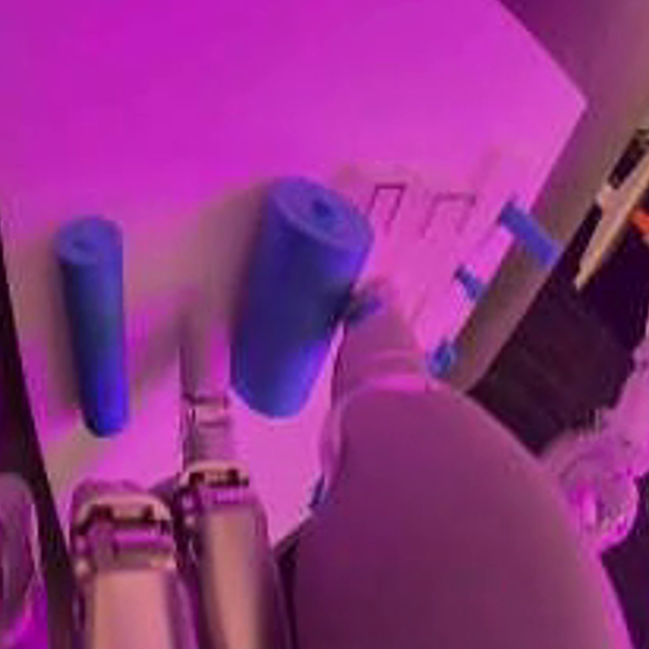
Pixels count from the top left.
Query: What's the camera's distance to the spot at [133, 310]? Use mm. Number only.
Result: 114
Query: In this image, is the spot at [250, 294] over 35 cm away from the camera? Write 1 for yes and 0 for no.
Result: 0
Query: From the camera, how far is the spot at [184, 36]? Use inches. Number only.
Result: 3.4
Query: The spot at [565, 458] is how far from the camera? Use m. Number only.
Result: 0.407
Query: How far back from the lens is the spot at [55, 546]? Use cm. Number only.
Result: 13.8
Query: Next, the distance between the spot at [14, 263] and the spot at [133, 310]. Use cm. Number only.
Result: 3.9
